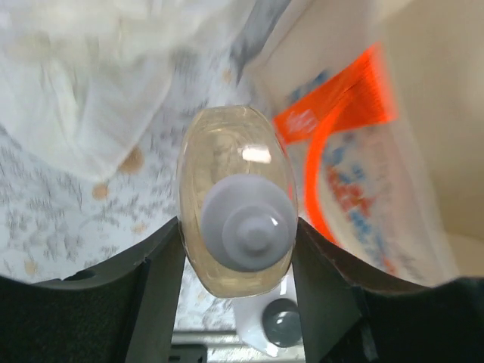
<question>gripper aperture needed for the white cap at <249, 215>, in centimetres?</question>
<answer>4 centimetres</answer>
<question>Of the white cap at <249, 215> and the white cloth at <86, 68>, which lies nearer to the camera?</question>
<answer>The white cap</answer>
